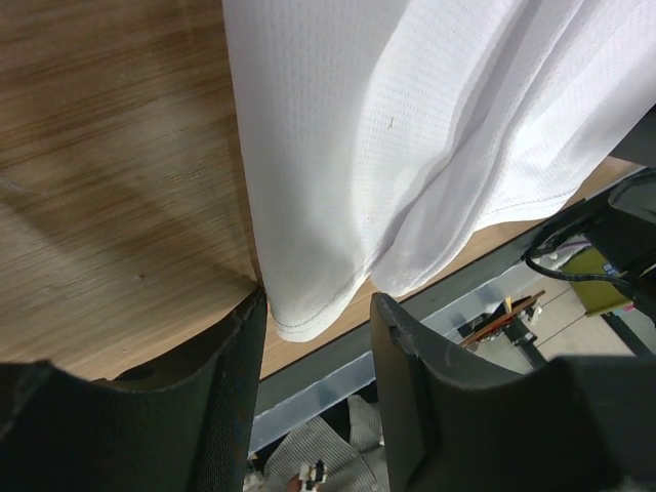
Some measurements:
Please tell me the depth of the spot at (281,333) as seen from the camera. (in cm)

15.0

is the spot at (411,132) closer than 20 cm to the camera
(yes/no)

Yes

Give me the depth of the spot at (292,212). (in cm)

9.8

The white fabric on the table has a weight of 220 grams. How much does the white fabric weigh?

The white fabric weighs 220 grams.

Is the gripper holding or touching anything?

The gripper's left finger appears to be touching the edge of the white fabric, which lies between its two fingers.

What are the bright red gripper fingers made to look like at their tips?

The gripper fingers are black, not red.

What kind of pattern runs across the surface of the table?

Streaky wood grain

